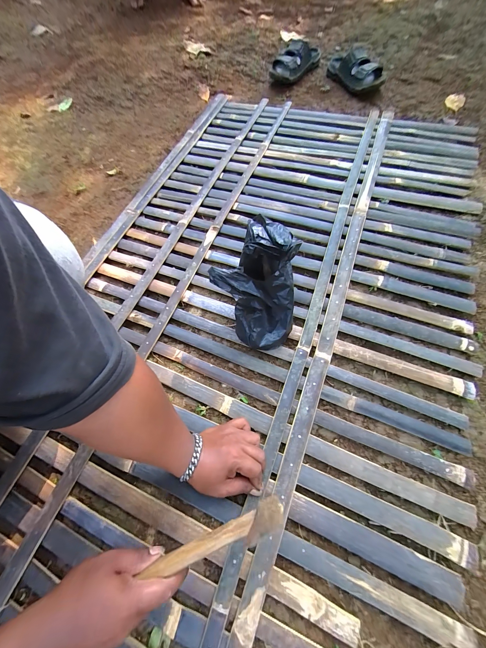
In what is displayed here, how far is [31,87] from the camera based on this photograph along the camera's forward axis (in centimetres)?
114.0

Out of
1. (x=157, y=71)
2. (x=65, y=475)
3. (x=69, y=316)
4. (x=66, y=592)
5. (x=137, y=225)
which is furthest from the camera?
(x=157, y=71)

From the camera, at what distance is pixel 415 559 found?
33.4 cm

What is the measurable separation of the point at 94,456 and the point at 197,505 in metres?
0.204

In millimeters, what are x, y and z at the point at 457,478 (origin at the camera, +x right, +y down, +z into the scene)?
(335, 241, 369)

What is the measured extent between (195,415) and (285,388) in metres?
0.175

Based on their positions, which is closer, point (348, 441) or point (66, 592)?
point (66, 592)

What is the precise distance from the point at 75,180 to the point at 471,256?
46.18 inches

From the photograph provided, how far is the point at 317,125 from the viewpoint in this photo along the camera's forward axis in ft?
2.674

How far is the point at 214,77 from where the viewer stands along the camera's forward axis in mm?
1039

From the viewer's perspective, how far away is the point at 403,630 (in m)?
0.322

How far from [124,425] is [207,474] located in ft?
0.554

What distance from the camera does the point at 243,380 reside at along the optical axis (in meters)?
0.458

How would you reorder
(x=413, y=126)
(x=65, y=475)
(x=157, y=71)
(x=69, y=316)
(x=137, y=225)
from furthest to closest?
(x=157, y=71)
(x=413, y=126)
(x=137, y=225)
(x=65, y=475)
(x=69, y=316)

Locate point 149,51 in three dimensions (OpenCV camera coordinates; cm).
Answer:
(-45.4, -132.5, 115.0)

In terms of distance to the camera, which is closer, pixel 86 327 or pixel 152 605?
pixel 86 327

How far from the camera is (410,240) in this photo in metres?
0.586

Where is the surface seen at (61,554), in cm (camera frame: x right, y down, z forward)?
(-28.2, 35.8, 36.8)

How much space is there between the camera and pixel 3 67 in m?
1.221

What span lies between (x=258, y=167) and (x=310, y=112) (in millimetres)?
342

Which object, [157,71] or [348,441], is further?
[157,71]

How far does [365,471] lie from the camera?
38.1cm

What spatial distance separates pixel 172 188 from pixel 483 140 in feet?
3.229
